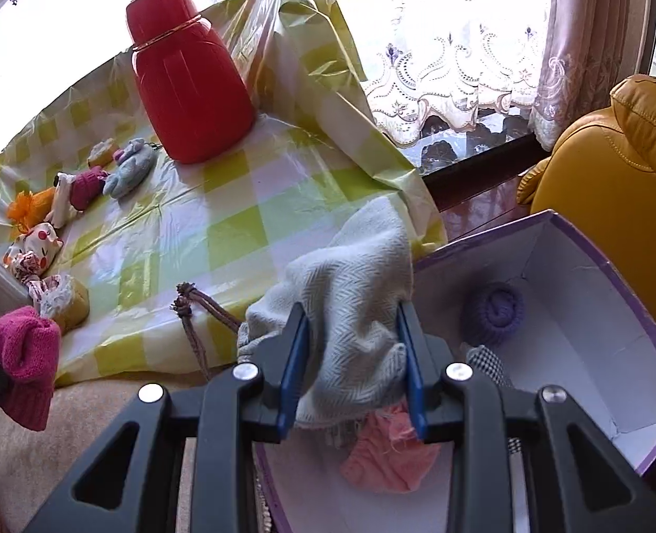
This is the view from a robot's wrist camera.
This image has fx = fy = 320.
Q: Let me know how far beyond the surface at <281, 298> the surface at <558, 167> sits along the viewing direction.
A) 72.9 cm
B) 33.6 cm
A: B
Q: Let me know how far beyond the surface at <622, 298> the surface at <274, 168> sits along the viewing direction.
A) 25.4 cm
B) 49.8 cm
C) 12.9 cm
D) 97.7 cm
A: C
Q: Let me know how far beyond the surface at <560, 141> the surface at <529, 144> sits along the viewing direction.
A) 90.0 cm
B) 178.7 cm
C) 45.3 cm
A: C
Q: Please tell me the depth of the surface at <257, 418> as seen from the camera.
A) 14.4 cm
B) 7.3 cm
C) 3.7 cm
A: B
